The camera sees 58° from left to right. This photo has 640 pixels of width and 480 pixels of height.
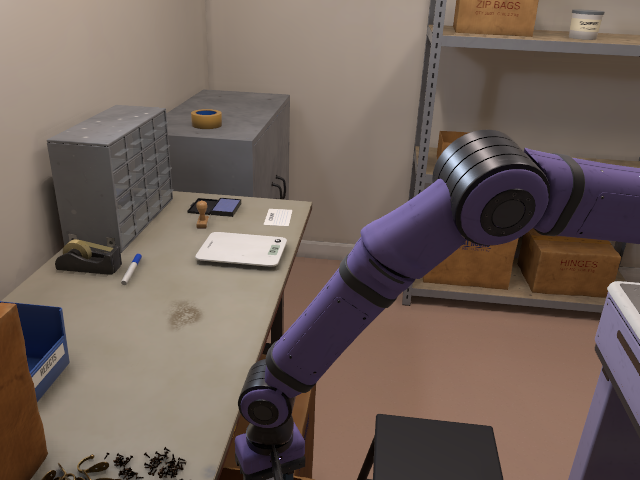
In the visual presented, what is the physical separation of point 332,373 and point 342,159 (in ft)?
3.74

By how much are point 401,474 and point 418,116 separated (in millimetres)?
1907

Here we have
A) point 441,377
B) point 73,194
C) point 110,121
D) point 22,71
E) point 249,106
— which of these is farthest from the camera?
point 249,106

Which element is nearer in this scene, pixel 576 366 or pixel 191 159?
pixel 191 159

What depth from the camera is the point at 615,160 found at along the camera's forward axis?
277.4 cm

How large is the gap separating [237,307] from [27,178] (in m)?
0.63

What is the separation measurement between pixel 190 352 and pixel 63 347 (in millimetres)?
236

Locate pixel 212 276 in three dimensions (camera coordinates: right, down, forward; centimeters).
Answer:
(-26.9, 9.1, 145.8)

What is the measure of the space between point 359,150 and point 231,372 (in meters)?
1.97

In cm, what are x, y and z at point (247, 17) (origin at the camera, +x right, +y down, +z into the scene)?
(-33.8, -103.7, 271.4)

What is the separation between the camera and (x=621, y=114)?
270.1 cm

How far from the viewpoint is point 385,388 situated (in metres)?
2.24

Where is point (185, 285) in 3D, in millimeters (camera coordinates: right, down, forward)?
(-326, 110, 1413)

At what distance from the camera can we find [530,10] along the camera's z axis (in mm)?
2257

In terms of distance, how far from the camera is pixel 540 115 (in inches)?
108.09

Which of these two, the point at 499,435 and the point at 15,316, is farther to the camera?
the point at 499,435

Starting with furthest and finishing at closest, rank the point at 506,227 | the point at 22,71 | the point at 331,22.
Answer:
the point at 331,22, the point at 22,71, the point at 506,227

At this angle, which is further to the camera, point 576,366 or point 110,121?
point 576,366

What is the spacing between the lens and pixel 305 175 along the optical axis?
3.01m

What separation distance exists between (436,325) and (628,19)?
1576 mm

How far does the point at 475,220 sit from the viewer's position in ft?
2.07

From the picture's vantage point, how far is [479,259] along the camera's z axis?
2.70 metres

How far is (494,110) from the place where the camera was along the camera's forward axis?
2761 mm
